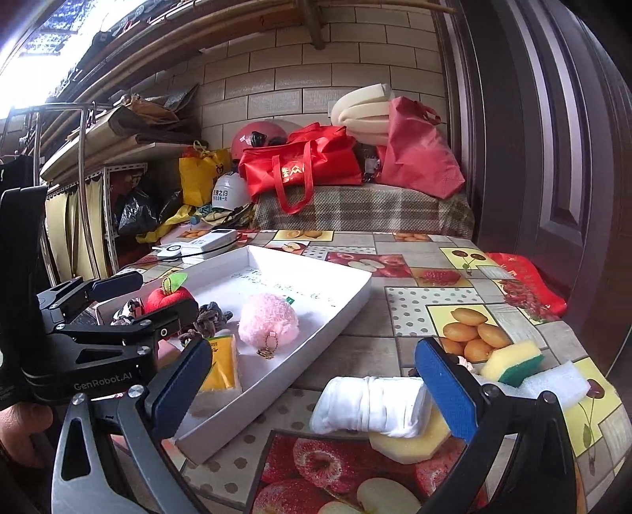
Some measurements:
If the yellow-green sponge were dragged vertically to the bottom of the photo, would the bottom-right quarter contain it? yes
To carry the yellow-green sponge over to the pink pompom, should the arm head toward the left side of the frame? yes
